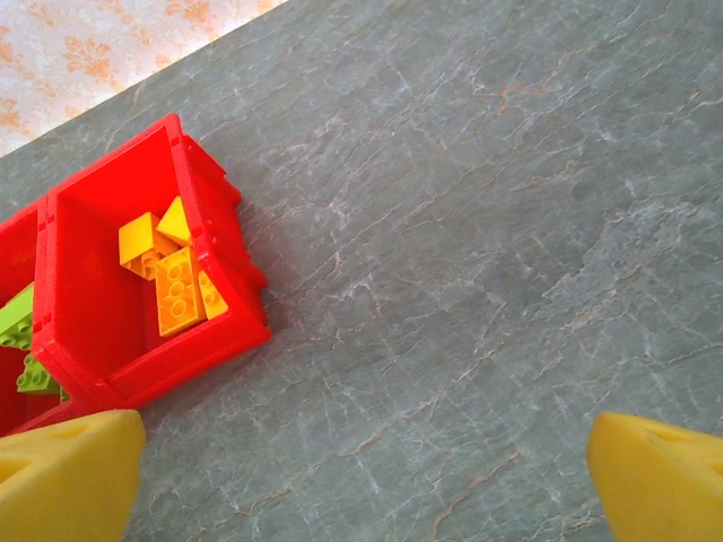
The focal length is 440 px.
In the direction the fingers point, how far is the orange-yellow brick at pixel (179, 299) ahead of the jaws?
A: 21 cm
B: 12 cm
A
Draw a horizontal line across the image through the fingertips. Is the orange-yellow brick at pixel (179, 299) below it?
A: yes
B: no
B
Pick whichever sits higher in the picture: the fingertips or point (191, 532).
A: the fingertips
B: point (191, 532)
A
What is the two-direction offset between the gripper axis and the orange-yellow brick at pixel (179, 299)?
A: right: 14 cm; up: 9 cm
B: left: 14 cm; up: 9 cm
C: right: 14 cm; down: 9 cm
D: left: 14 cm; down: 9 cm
D
